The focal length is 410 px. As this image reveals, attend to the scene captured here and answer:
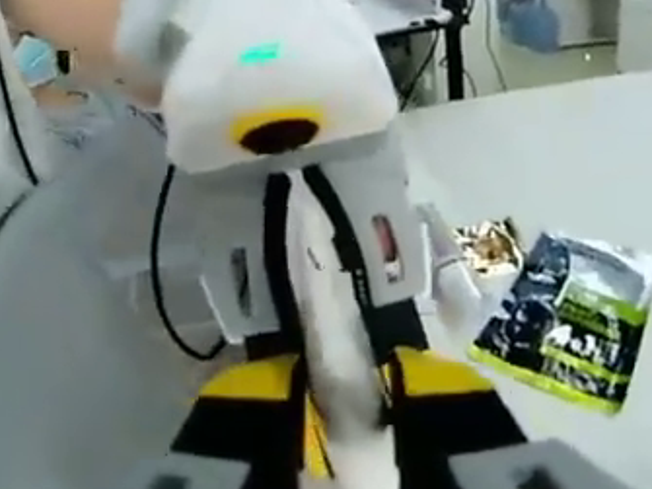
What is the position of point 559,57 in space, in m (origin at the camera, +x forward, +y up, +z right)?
(2.708, 1.478, 1.938)

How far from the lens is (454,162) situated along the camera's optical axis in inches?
18.00

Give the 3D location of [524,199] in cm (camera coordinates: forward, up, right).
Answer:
(37.7, 4.0, 20.0)

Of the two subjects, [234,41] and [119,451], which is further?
[119,451]

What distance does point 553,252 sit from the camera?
31.2 cm

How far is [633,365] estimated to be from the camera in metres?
0.21

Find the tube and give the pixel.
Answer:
(351,458)

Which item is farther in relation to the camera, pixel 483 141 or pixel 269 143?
pixel 483 141

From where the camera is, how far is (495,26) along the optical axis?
1.82 m

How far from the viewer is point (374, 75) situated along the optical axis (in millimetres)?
98

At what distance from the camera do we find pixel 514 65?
8.811 ft

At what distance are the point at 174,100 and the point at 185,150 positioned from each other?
0.74 inches

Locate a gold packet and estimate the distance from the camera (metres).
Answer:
[487,248], 0.335 metres

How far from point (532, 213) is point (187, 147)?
0.35m

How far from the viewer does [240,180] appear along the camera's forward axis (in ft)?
0.49

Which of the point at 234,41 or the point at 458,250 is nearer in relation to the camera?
the point at 234,41

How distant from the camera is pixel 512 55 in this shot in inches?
114.17

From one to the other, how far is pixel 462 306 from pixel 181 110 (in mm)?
258

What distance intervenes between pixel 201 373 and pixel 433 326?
0.575 feet
